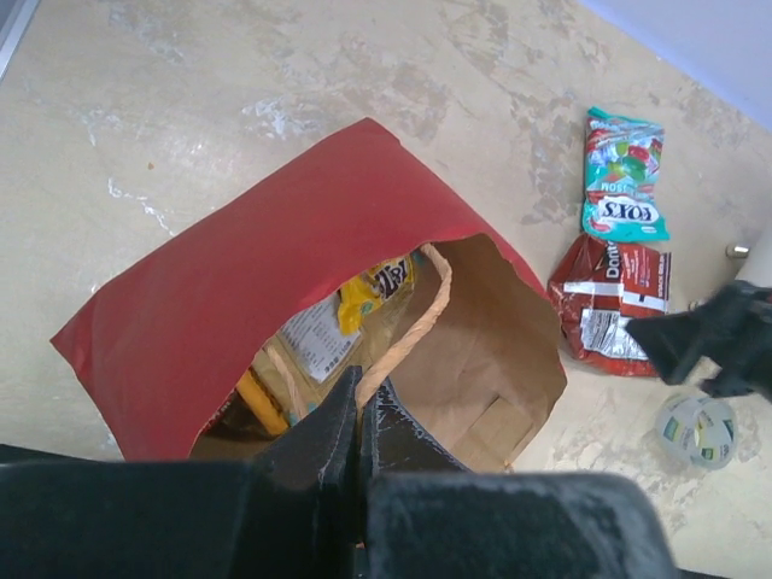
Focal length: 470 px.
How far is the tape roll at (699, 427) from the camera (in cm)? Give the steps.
Real size ≈ 10.5 cm
Edge pixels: (657, 415), (736, 441)
Size in the image = sqrt((736 - 657)^2 + (441 - 415)^2) = 83 px
Distance from the camera = focal length * real size / size in the image = 470 * 10.5 / 83 = 59.5 cm
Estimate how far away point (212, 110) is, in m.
0.455
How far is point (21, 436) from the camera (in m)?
0.381
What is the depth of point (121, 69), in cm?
42.8
